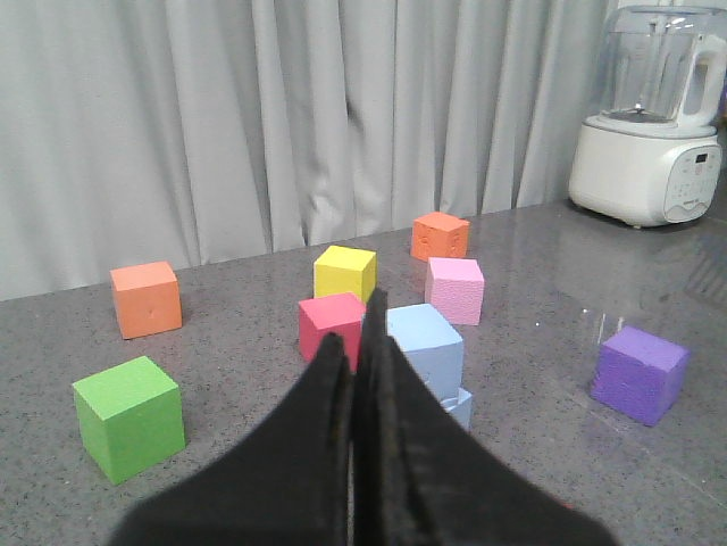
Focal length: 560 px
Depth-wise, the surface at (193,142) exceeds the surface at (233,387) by 7.1 inches.
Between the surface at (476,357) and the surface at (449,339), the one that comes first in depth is the surface at (449,339).
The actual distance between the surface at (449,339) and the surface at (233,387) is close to 9.5 inches.
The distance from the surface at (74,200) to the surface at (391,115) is 18.2 inches.
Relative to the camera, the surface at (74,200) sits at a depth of 27.2 inches.
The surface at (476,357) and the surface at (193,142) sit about 17.5 inches from each other.
